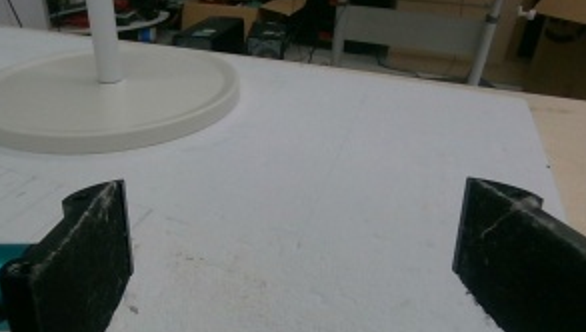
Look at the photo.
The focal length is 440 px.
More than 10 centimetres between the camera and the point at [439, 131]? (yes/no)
Yes.
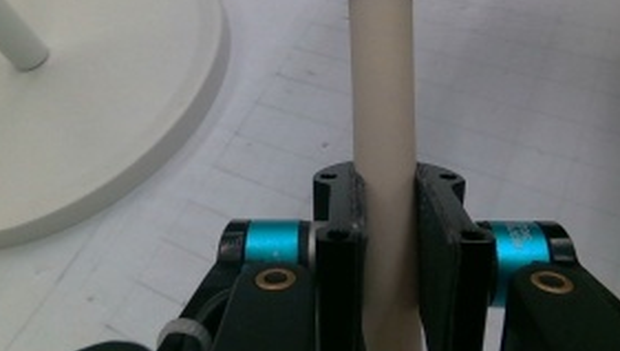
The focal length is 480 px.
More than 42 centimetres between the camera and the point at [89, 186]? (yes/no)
No.
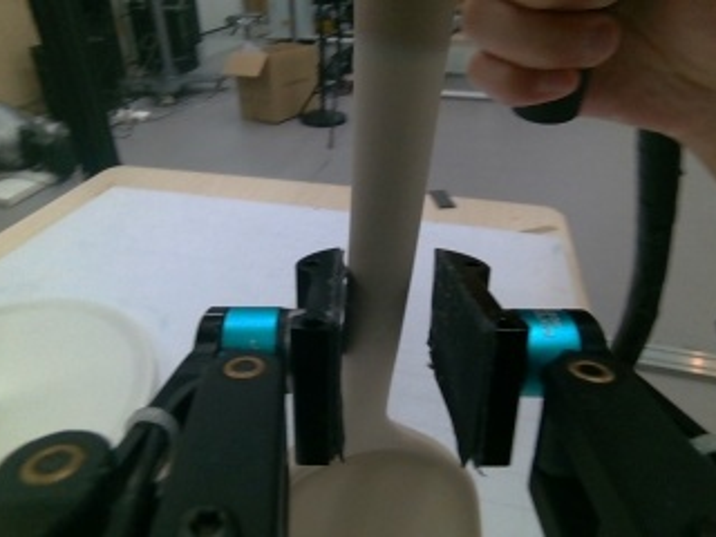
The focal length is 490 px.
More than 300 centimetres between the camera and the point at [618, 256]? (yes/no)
No.
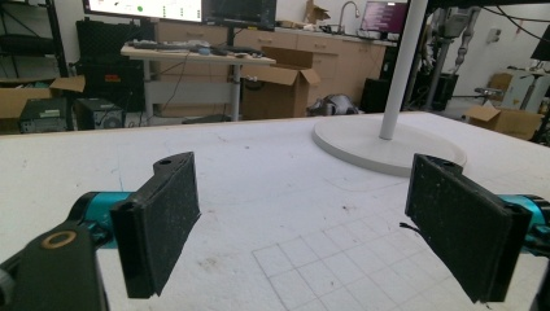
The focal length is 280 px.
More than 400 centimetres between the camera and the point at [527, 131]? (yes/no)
No.
